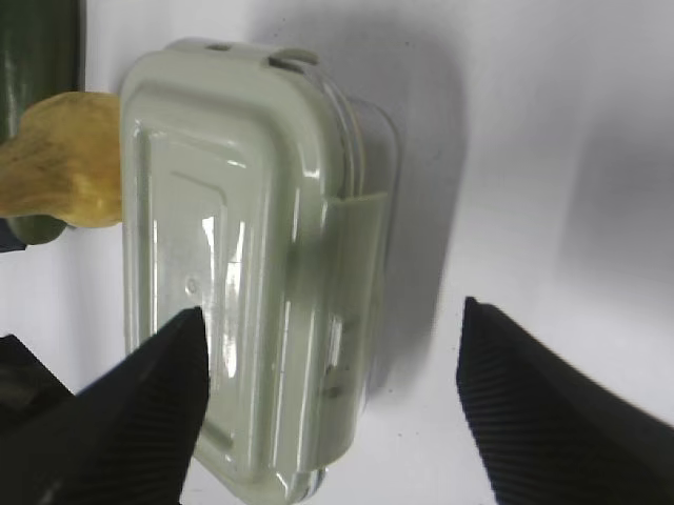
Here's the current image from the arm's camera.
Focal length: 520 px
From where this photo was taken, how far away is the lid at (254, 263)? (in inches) 6
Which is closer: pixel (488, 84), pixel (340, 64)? pixel (488, 84)
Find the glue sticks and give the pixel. glue sticks not found
